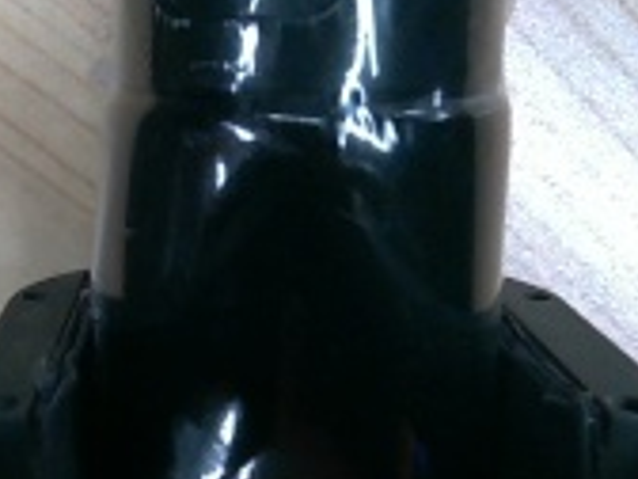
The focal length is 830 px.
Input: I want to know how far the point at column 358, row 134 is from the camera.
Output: 7.1 centimetres from the camera.
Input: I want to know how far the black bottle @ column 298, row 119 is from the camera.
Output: 7.0 centimetres from the camera.
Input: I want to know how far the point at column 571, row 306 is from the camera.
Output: 11.2 centimetres from the camera.
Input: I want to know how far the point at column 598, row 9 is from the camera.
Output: 11.0 centimetres from the camera.
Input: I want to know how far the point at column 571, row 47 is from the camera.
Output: 11.0 centimetres from the camera.
